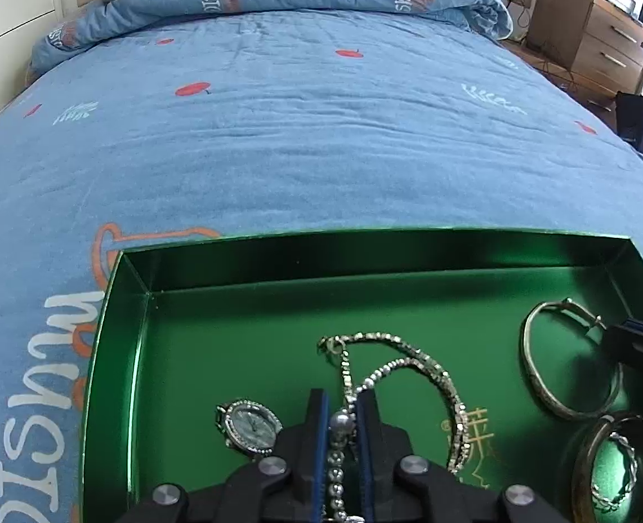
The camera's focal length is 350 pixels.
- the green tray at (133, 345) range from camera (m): 0.135
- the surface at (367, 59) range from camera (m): 0.449
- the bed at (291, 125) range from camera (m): 0.283
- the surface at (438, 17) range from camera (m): 0.845
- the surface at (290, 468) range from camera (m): 0.071
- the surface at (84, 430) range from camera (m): 0.087
